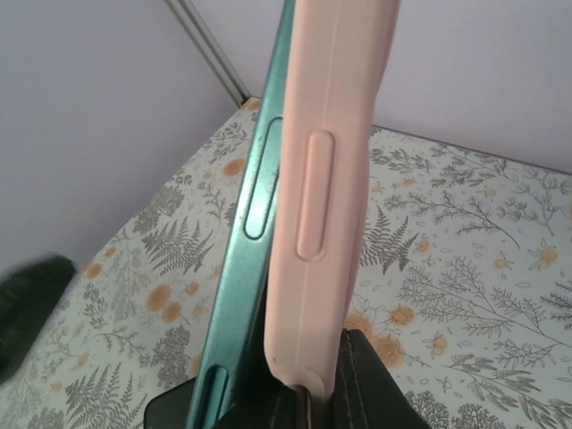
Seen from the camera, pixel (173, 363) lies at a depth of 465 millimeters.
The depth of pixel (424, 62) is 403 millimeters.
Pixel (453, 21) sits 340 millimeters from the camera.
